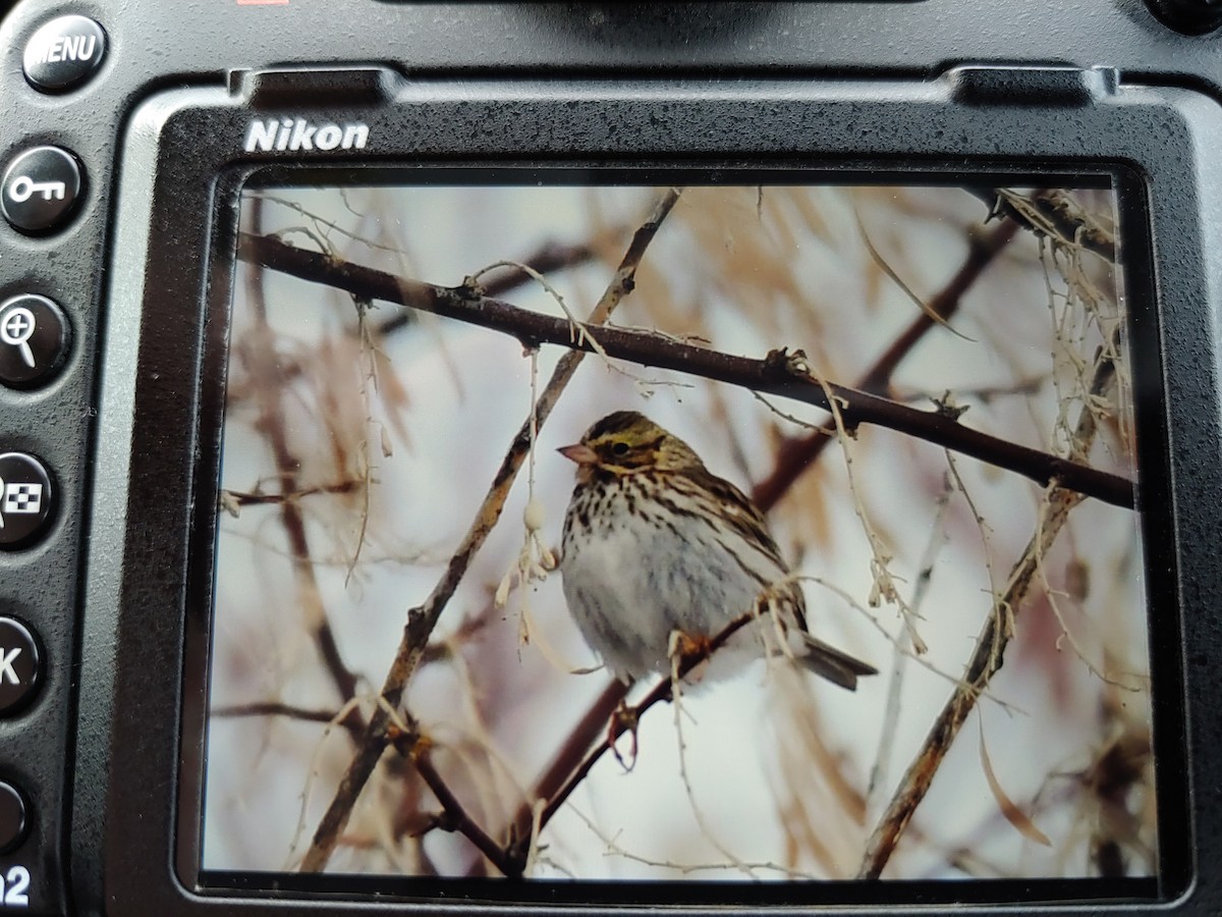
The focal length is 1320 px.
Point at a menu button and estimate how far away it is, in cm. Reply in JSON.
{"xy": [63, 53], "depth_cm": 10.0}
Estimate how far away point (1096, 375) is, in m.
0.095
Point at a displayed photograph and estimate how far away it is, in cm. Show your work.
Location: (682, 536)
Opposite edges: (220, 528), (1136, 536)
Span in the image = √((1136 − 220)² + (536 − 528)²) = 916 px
Physical span ≈ 6.5 cm
Depth = focal length × physical span ÷ span in the image = 1320 × 6.5 ÷ 916 = 9.4 cm
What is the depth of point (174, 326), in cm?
9.7
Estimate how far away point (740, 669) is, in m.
0.093
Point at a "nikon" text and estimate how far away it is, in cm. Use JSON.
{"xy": [303, 136], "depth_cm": 9.8}
